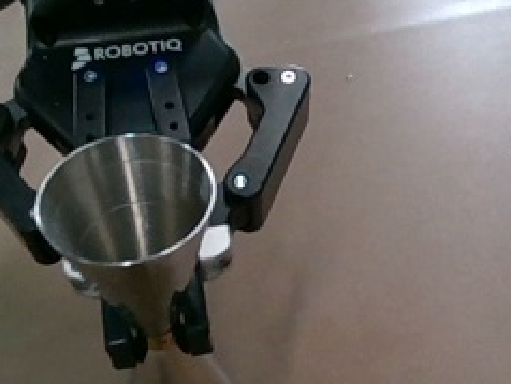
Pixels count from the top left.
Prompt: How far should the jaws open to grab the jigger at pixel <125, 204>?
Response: 4.9 cm

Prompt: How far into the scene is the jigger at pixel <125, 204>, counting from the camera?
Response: 24.9 cm

